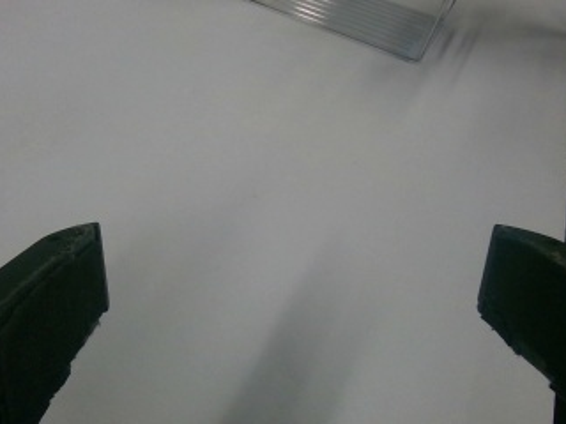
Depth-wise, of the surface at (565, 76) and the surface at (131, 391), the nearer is the surface at (131, 391).
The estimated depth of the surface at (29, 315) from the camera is 58 mm.
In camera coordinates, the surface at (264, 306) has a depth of 193 mm.
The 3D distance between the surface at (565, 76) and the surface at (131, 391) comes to 423 mm.
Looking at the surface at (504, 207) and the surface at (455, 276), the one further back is the surface at (504, 207).
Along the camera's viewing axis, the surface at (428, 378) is 185 mm out.
